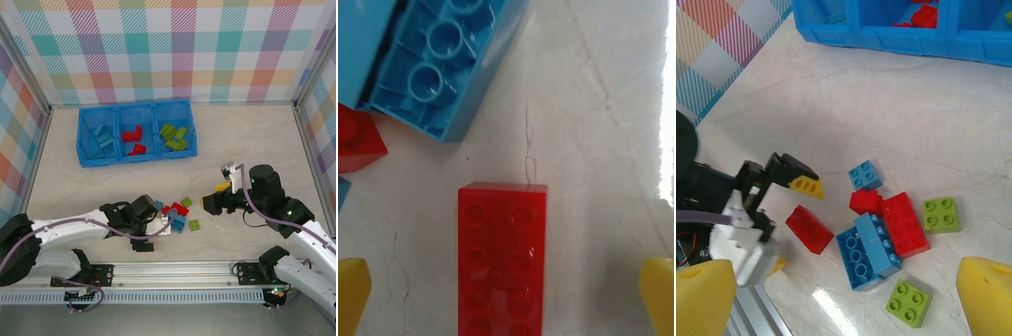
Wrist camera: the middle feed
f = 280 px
**What lateral and vertical jog brings the TCP onto the line toward the red lego seen at [501, 252]?**
left 1mm, up 3mm

